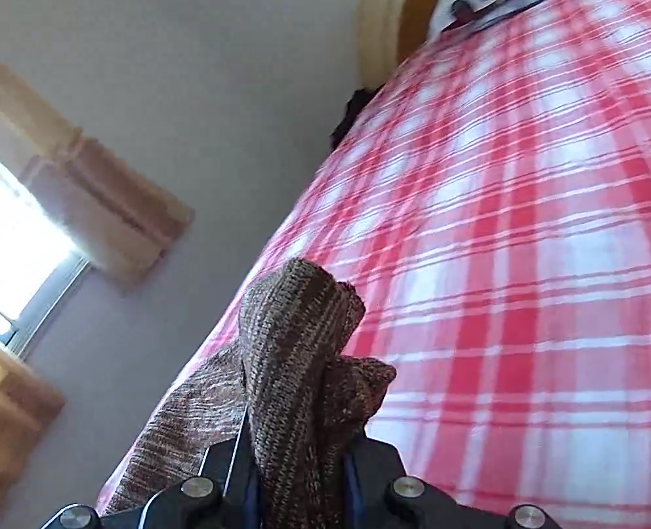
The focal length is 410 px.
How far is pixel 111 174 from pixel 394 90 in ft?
3.359

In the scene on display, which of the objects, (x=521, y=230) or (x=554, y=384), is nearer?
(x=554, y=384)

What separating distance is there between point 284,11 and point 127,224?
3.931 feet

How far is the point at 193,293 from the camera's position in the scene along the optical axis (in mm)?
1488

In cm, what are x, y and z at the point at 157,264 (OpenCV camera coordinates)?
(-63.1, -0.7, 142.8)

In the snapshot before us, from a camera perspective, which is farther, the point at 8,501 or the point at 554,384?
the point at 8,501

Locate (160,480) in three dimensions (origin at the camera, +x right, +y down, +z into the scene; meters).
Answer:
(-0.058, 0.075, 0.118)

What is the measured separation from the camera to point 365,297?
0.460 metres

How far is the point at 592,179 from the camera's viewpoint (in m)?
0.316

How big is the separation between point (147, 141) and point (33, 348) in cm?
93.1

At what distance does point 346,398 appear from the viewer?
99 millimetres

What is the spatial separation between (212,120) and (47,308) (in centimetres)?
107.9

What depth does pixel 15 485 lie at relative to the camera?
910 millimetres

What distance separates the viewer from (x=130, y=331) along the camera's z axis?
4.305 feet

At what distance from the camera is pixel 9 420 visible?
37.72 inches

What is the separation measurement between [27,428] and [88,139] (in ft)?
3.475

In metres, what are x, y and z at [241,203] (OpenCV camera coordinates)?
(-0.359, -0.266, 1.712)

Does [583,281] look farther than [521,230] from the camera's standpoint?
No

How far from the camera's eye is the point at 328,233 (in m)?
0.690

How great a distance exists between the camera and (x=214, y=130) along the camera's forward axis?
171.6 cm

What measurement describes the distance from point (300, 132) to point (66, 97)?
1.177 meters

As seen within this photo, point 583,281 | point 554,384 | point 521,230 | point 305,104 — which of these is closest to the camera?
point 554,384

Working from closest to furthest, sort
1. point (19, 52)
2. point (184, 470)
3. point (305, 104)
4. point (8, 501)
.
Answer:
1. point (184, 470)
2. point (8, 501)
3. point (19, 52)
4. point (305, 104)
